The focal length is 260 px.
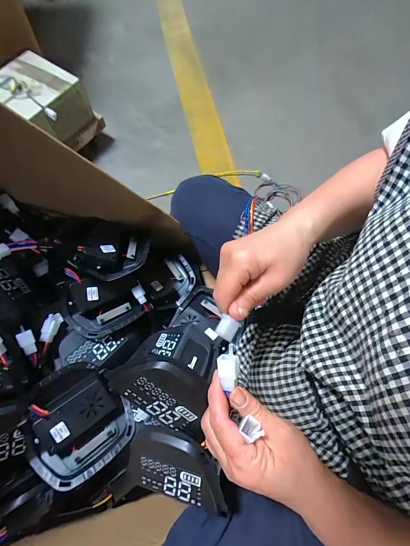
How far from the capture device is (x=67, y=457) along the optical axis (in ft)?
1.08

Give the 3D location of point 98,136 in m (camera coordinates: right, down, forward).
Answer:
(-0.413, -0.529, 1.000)

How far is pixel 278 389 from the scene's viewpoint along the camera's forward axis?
299mm

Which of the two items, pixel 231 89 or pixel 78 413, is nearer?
pixel 78 413

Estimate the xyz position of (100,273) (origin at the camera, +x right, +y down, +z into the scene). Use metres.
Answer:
(-0.163, 0.001, 0.401)

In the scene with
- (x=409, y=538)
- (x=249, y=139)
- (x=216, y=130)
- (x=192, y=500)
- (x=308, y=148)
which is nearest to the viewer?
(x=409, y=538)

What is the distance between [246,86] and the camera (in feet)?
3.44

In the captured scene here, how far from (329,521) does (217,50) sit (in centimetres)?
110.6

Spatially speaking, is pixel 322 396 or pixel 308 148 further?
pixel 308 148

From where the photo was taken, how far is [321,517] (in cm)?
21.3

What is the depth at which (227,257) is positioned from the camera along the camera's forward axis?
0.24 m

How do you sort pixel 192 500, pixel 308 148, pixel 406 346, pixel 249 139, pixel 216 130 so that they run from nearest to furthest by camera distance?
pixel 406 346, pixel 192 500, pixel 216 130, pixel 249 139, pixel 308 148

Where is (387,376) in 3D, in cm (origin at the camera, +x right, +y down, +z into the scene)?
(13.3, 7.6, 18.8)

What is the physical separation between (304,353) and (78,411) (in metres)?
0.29

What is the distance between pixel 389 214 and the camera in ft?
0.73

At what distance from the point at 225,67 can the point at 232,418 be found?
42.80 inches

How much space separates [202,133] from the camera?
1.21 metres

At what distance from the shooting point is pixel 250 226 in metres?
0.41

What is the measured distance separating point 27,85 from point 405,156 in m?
1.00

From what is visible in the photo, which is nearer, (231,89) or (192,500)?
(192,500)

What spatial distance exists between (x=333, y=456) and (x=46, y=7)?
1.94 m

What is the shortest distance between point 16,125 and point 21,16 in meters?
1.17

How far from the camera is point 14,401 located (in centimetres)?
32.2
